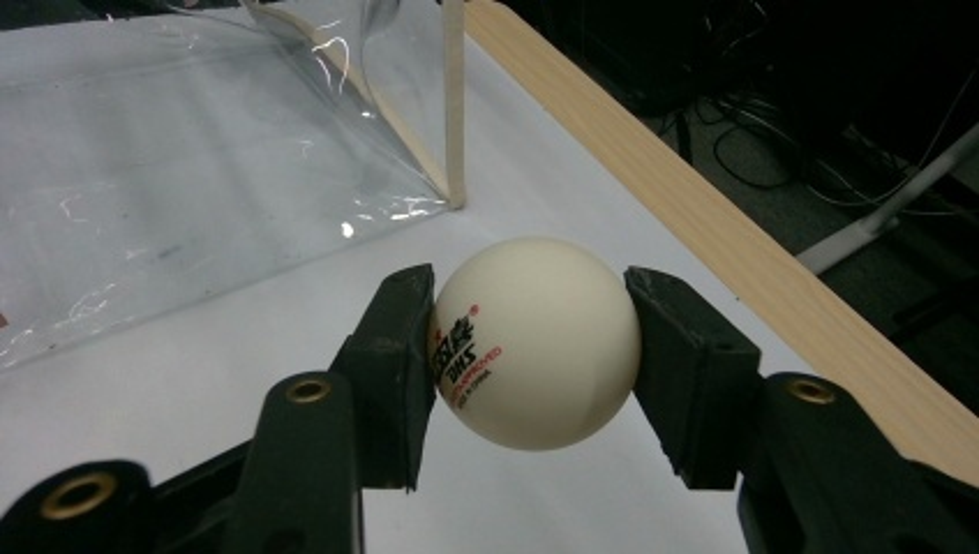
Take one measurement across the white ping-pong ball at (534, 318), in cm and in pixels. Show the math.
True size ≈ 3.6 cm
Edges: (534, 238), (534, 448)
Size in pixels = 448 − 238 = 210 px
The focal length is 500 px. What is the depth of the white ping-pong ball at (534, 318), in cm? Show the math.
Depth = focal length × true size / size in pixels = 500 × 3.6 / 210 = 8.6 cm
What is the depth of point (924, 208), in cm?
135.3
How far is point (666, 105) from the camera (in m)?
1.527
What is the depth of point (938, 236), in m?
1.432
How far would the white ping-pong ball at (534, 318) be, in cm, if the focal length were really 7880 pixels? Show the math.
Depth = focal length × true size / size in pixels = 7880 × 3.6 / 210 = 135.1 cm
